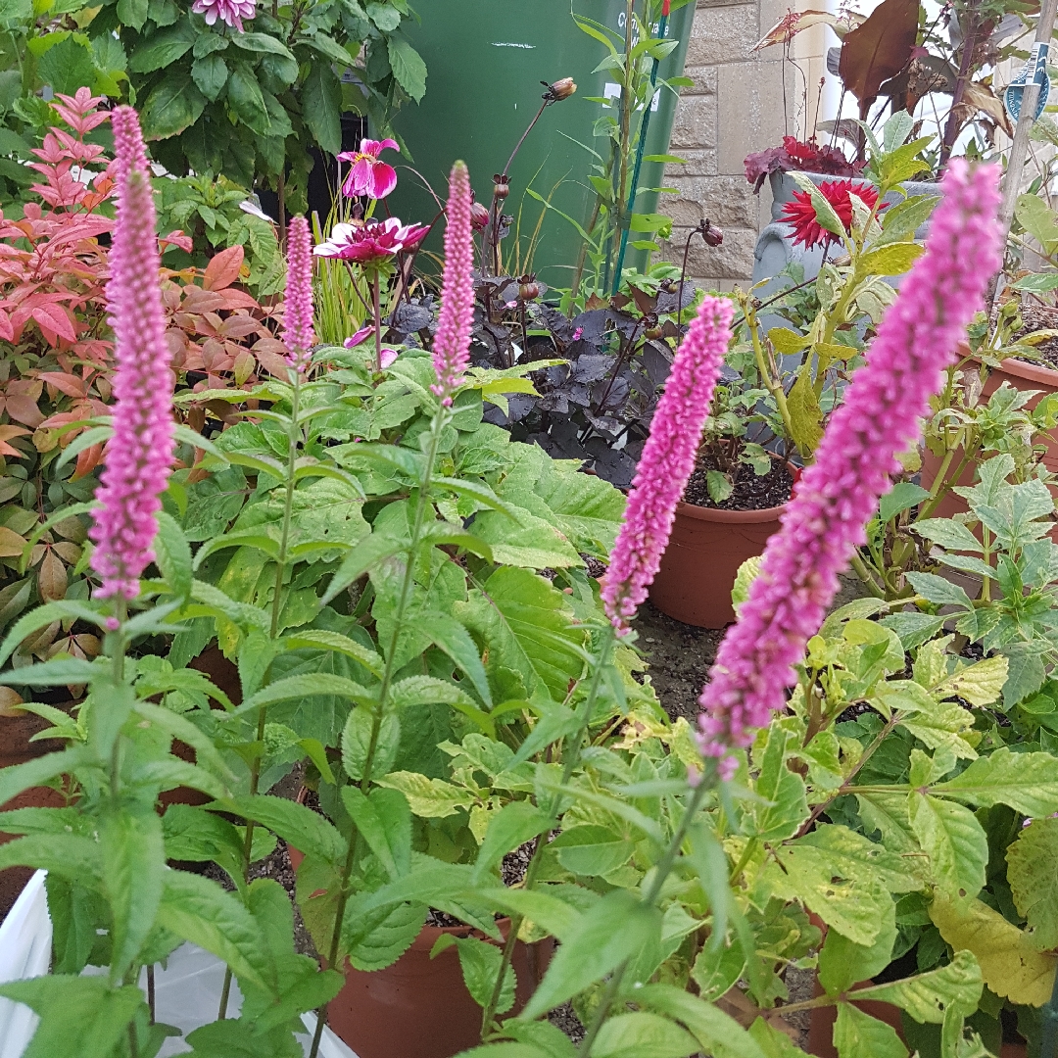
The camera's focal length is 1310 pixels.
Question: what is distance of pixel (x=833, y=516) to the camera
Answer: Pixel (x=833, y=516) sits about 59.7 cm away.

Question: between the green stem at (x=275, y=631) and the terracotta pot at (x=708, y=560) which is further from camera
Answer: That would be the terracotta pot.

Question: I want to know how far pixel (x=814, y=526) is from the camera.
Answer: It's roughly 59.9 cm from the lens.

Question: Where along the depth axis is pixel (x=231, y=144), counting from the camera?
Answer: 171.2 cm, roughly.

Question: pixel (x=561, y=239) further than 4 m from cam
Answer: no

